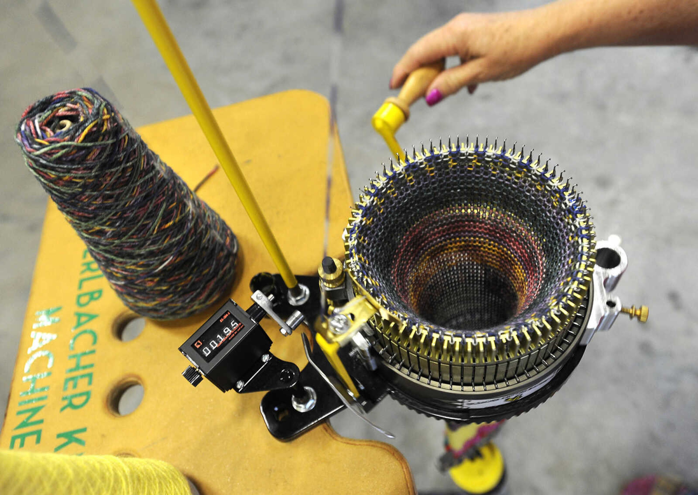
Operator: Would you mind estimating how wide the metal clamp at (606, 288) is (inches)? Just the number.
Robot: 1.2
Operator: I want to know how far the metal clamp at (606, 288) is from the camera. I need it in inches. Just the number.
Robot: 13.8
